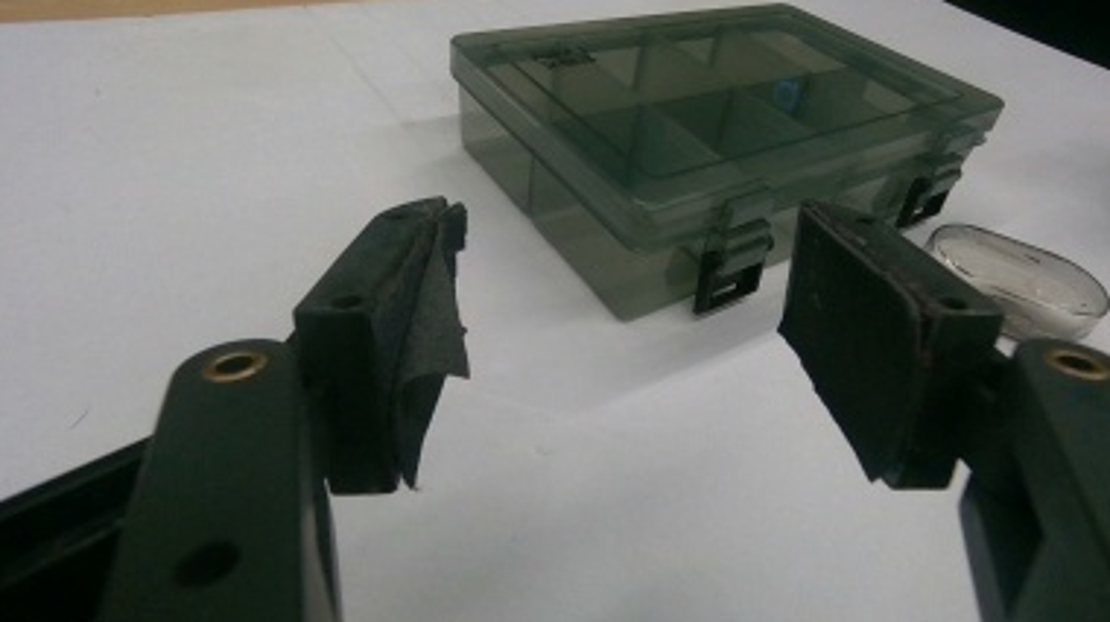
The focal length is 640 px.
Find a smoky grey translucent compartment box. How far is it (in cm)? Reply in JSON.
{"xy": [661, 127], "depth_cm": 22.9}
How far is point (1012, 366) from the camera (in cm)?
7.4
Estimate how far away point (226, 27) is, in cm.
34.1
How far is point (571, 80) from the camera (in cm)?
24.1
